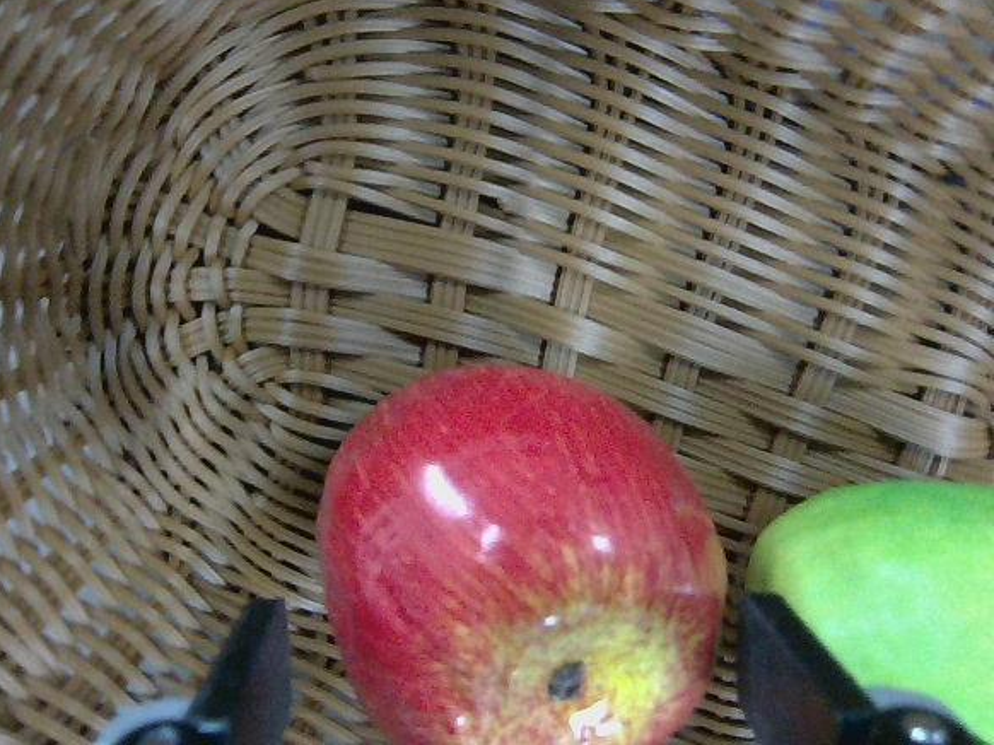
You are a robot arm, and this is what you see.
If this photo were flipped top-to-bottom, on which side would the green apple seen at (882, 566) appear, right or left?
Answer: right
Would the green apple seen at (882, 566) be on the right or left hand side of a person looking over the camera's shoulder?
Answer: right
